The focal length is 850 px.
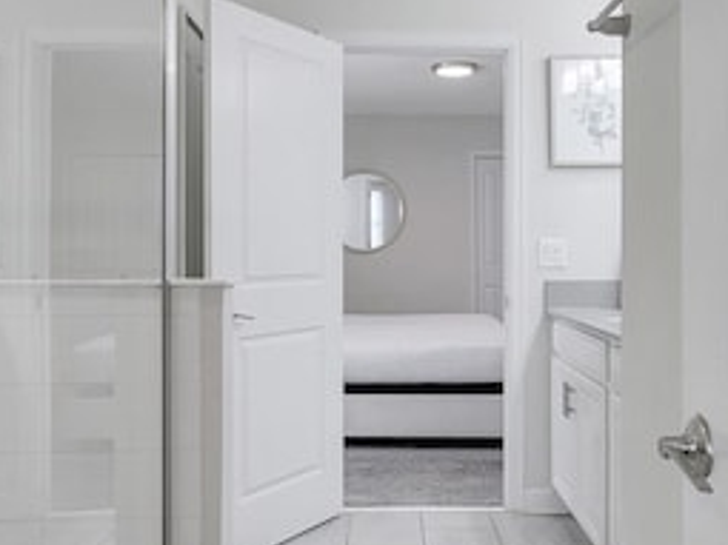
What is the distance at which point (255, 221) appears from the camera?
3156 millimetres

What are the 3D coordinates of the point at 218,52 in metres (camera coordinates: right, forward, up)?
(-0.51, 3.01, 0.78)

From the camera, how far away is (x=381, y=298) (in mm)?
7983

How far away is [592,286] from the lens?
3574 millimetres

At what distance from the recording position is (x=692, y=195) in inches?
34.5

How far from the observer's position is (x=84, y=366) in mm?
1567

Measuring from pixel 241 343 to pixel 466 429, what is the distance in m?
2.15

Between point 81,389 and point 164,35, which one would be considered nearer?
point 81,389

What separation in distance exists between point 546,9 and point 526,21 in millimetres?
100

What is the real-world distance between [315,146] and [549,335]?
1.27 metres

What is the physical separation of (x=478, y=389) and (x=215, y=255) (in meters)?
2.37

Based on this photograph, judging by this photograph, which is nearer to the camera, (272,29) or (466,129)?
(272,29)

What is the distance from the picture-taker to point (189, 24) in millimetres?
3361

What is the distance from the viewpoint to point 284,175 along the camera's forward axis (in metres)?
3.28

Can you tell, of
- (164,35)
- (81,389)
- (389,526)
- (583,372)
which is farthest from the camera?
(389,526)

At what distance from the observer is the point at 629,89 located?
162cm

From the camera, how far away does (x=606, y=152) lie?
356 centimetres

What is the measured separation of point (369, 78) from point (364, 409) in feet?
8.81

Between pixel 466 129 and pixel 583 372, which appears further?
pixel 466 129

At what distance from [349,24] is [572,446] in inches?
76.9

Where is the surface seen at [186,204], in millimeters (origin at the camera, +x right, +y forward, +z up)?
(-710, 3494, 285)

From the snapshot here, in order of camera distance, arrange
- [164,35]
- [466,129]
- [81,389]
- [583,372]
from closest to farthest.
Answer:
[81,389], [164,35], [583,372], [466,129]

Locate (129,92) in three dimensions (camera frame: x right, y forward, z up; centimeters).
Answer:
(-48, 179, 38)
